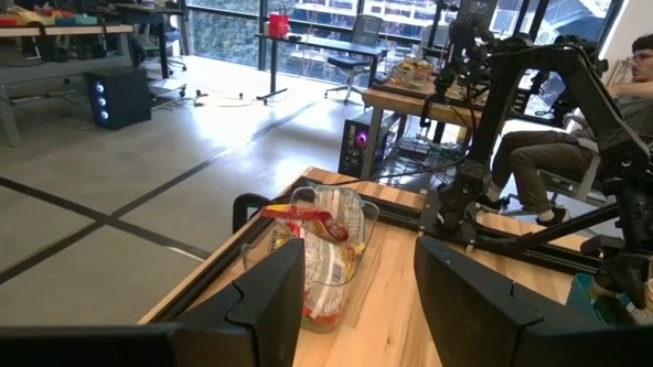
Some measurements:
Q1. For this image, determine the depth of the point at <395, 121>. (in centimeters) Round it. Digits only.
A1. 295

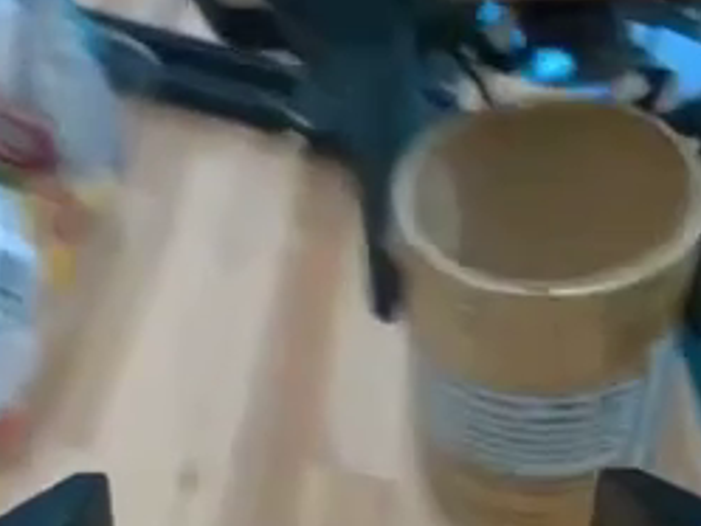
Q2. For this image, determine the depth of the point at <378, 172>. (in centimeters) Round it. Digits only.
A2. 20

